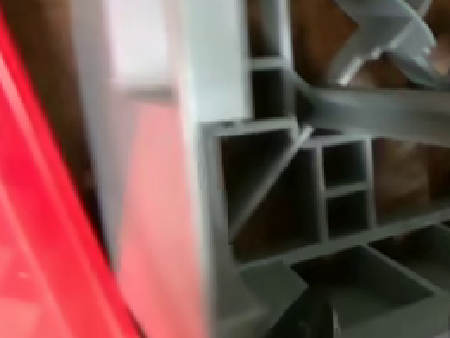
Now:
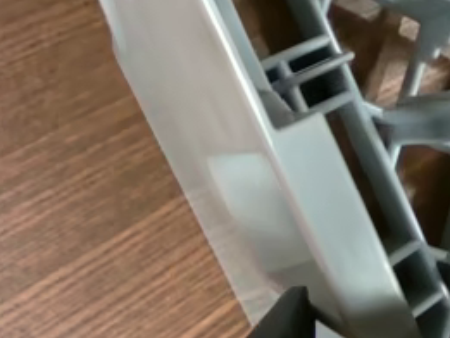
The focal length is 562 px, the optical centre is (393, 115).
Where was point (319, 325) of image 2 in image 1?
moved
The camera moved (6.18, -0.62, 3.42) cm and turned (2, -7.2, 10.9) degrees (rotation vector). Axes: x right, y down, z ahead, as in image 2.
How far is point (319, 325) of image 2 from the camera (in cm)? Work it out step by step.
In image 1: it moved, so can't triangulate
Depth by eye ≈ 9.2 cm
